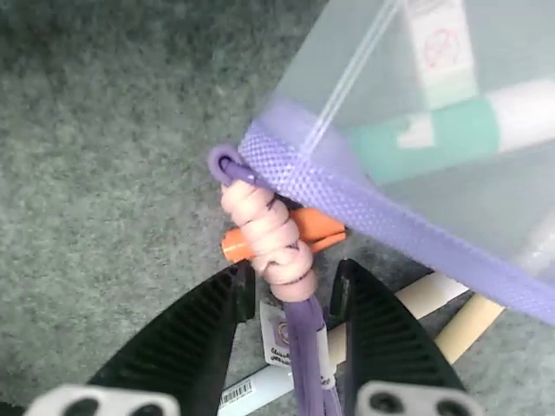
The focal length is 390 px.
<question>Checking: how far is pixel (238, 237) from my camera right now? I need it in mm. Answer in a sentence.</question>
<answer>The z-distance from the camera to pixel (238, 237) is 134 millimeters.</answer>
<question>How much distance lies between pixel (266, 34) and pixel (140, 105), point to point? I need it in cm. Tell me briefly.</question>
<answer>Straight-line distance, pixel (266, 34) to pixel (140, 105): 4.6 centimeters.</answer>
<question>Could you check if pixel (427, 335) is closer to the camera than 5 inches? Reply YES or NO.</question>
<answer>YES</answer>
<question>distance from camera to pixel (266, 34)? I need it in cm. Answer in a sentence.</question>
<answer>The estimated depth of pixel (266, 34) from the camera is 12.1 centimeters.</answer>
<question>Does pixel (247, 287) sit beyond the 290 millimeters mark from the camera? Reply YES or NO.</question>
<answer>NO</answer>
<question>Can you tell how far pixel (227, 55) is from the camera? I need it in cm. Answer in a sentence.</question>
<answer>The distance between the lens and pixel (227, 55) is 12.3 centimeters.</answer>
